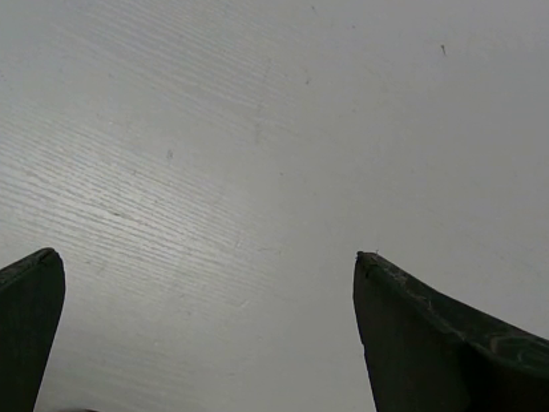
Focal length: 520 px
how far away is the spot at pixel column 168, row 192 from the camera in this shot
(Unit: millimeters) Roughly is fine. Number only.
325
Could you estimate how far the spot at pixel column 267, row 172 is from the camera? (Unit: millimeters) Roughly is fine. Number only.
359
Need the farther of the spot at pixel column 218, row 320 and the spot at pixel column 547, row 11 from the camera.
spot at pixel column 547, row 11
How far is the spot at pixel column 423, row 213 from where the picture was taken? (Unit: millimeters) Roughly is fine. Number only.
414
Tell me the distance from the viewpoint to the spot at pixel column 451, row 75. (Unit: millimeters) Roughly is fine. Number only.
448
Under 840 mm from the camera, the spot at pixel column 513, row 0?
yes
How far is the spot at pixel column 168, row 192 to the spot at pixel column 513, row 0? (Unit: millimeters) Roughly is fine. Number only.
380
